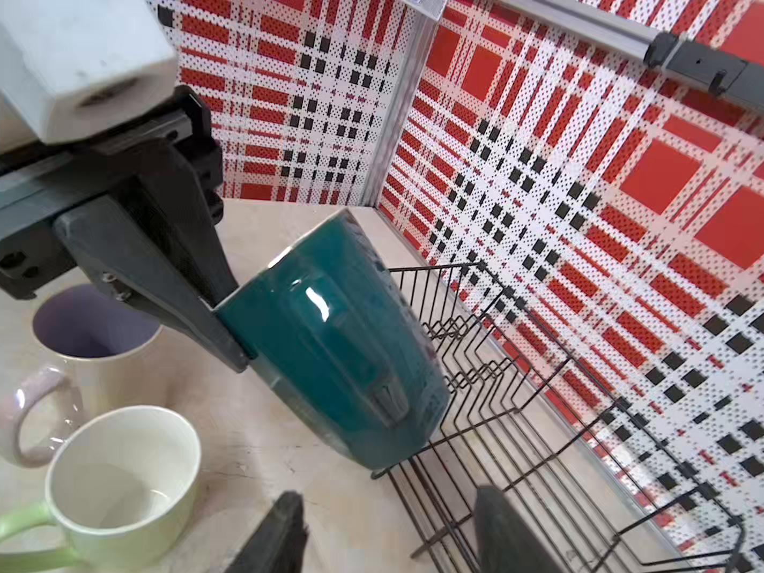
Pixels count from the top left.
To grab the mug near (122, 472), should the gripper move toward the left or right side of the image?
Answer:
Left.
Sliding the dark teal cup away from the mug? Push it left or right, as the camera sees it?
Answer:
Right.
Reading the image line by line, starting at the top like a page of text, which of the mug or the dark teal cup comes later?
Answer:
The mug.
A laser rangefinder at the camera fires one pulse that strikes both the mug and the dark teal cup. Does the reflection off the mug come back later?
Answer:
Yes.
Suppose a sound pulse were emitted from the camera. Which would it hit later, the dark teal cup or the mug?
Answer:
The mug.
